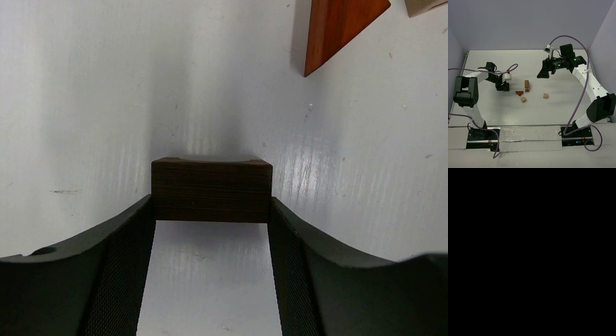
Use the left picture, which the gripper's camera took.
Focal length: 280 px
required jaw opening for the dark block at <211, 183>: 1 inch
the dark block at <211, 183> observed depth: 5 inches
